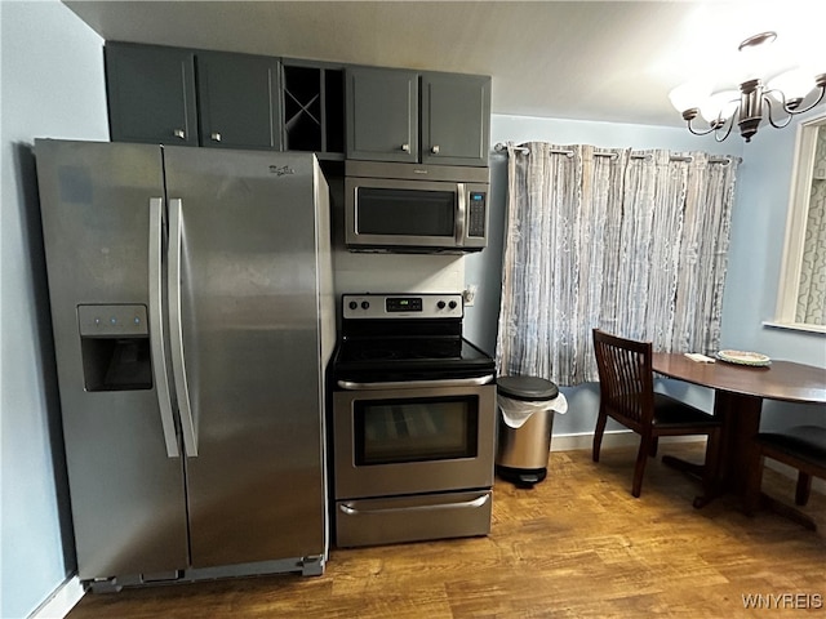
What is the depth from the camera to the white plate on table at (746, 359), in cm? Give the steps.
Edge pixels: (715, 355), (771, 361)
Physical size across the view ≈ 34.5 cm
Size in the image = √((771 − 715)² + (361 − 355)²) = 56 px
Focal length ≈ 360 px
Depth = focal length × physical size ÷ size in the image = 360 × 34.5 ÷ 56 = 221.8 cm
